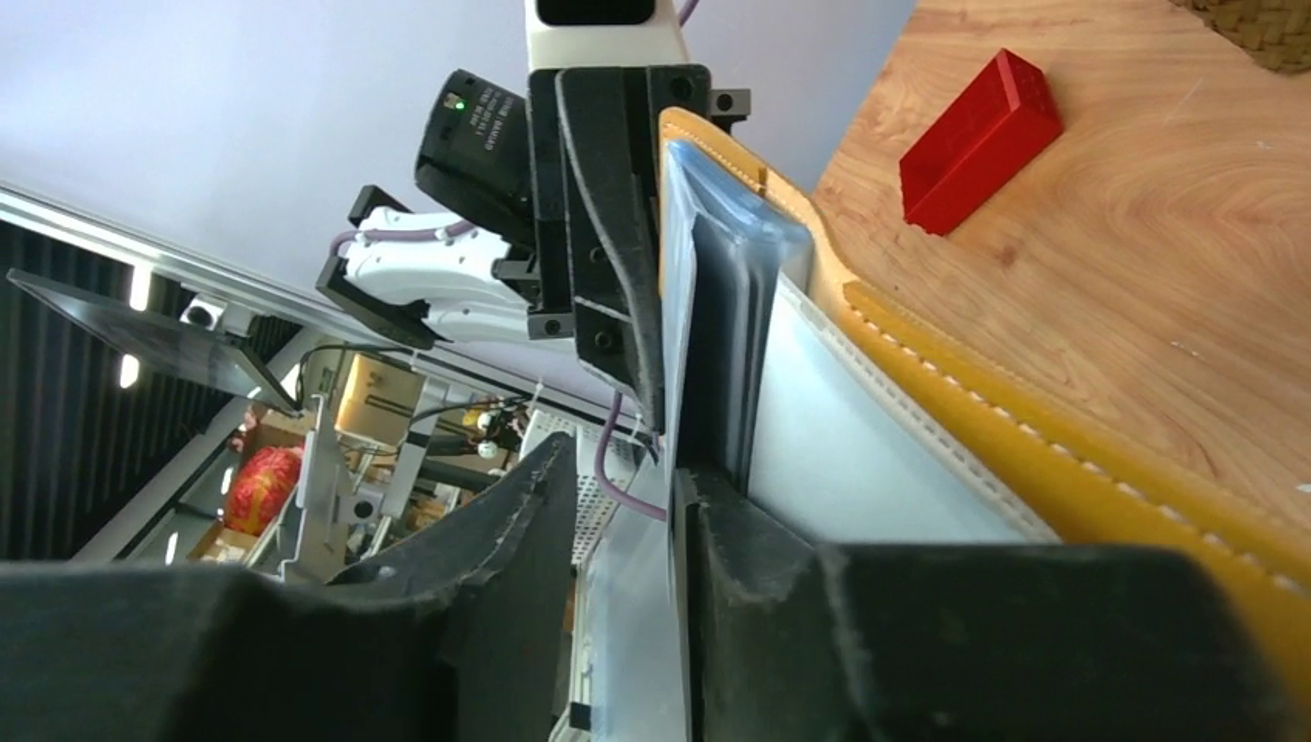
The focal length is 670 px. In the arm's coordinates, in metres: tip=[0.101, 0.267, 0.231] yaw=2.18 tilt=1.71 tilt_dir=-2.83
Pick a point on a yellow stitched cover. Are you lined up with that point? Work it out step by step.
Yellow stitched cover: pixel (1104, 487)
Going straight down, the gripper lands at: (1292, 699)
Gap right in the image ≈ 0.067 m (measured parallel to the ground, though from here the point appears left of the landing spot)
Gap up in the image ≈ -0.067 m (measured parallel to the ground, though from here the point appears above the landing spot)
Image right, in the arm's axes = (cos(yaw), sin(yaw)) = (cos(2.18), sin(2.18)) = (-0.572, 0.820)
Image up, in the arm's axes = (-sin(yaw), cos(yaw)) = (-0.820, -0.572)
Move = gap right * image right + gap up * image up = 0.067 * (-0.572, 0.820) + (-0.067) * (-0.820, -0.572) = (0.017, 0.093) m
Target = tip + move = (0.101, 0.267) + (0.017, 0.093) = (0.118, 0.360) m
Distance to move = sqrt(0.017^2 + 0.093^2) = 0.095 m
Lined up (within 0.02 m)? 0.095 >= 0.02, so no
